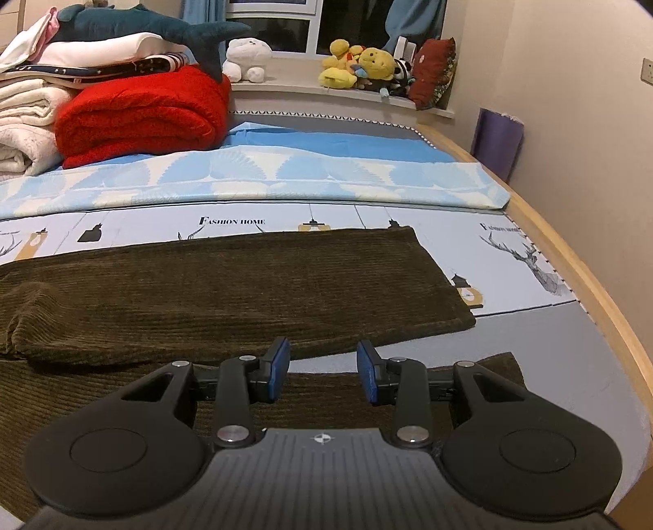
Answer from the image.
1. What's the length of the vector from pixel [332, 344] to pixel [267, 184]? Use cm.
45.6 centimeters
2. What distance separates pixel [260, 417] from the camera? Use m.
0.269 meters
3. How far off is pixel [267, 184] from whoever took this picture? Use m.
0.682 meters
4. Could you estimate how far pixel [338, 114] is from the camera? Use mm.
1276 millimeters
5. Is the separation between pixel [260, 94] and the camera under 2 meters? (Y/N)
Y
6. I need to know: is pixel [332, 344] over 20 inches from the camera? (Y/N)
N
